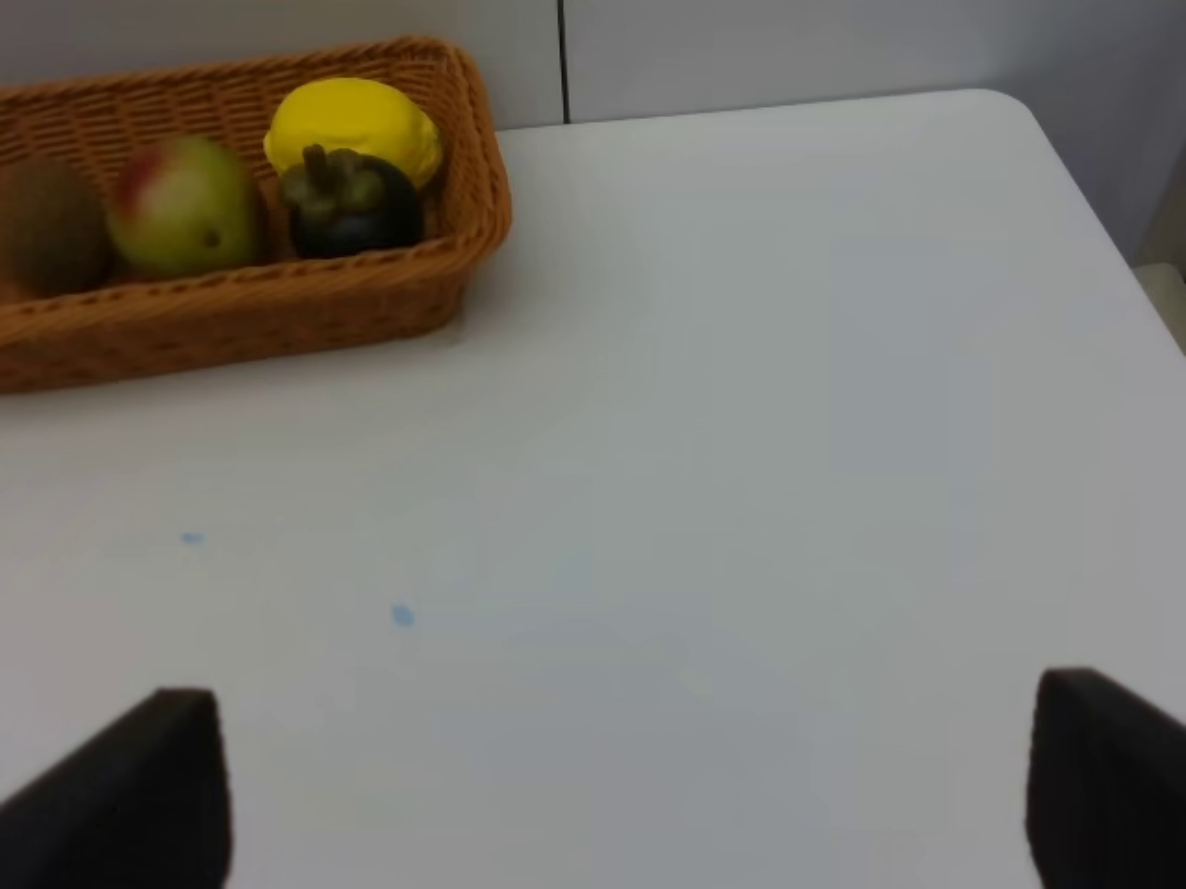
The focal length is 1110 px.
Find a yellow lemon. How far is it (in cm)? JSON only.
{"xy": [343, 112], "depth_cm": 56.6}
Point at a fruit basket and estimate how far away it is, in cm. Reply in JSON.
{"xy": [286, 306], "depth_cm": 50.6}
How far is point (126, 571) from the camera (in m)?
0.457
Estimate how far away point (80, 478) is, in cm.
49.0
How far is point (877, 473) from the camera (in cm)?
47.7
